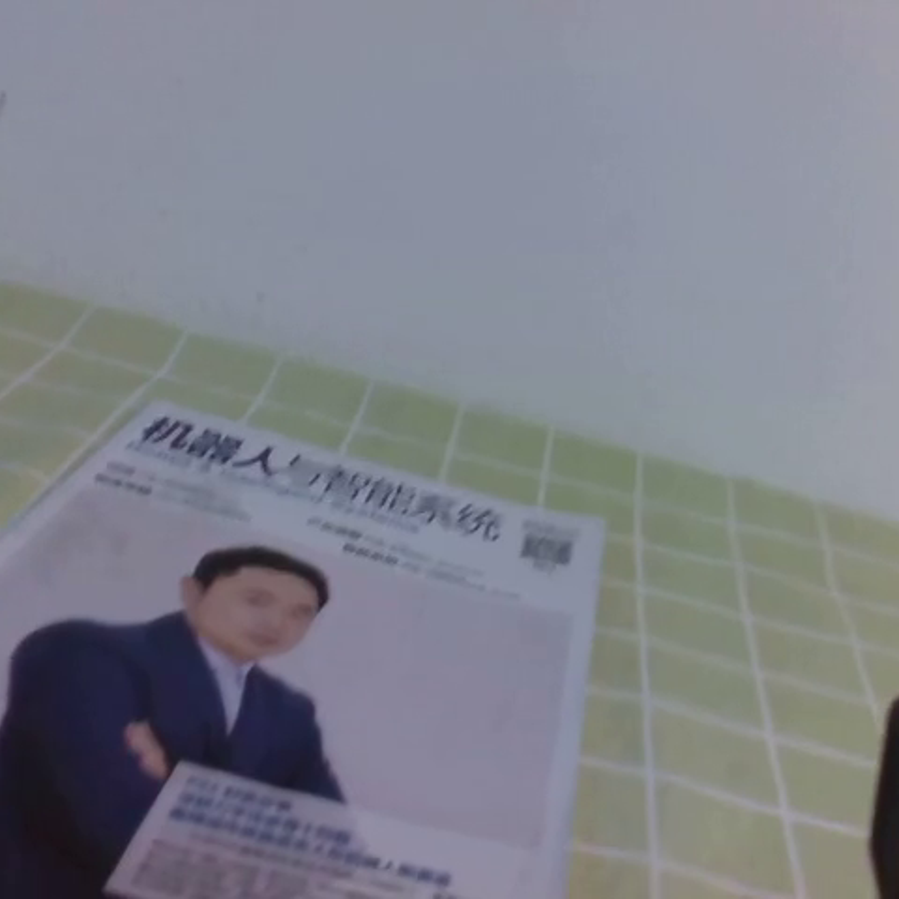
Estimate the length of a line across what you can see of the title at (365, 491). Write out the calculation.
Real size ≈ 15.4 cm
Opposite edges: (143, 429), (498, 529)
Size in the image = sqrt((498 - 143)^2 + (529 - 429)^2) = 369 px
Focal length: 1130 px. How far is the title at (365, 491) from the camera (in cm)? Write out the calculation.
Depth = focal length * real size / size in the image = 1130 * 15.4 / 369 = 47.2 cm
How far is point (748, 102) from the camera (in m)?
0.491
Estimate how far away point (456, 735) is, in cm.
37.2
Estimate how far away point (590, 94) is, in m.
0.495
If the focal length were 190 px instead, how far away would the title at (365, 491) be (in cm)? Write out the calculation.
Depth = focal length * real size / size in the image = 190 * 15.4 / 369 = 7.9 cm
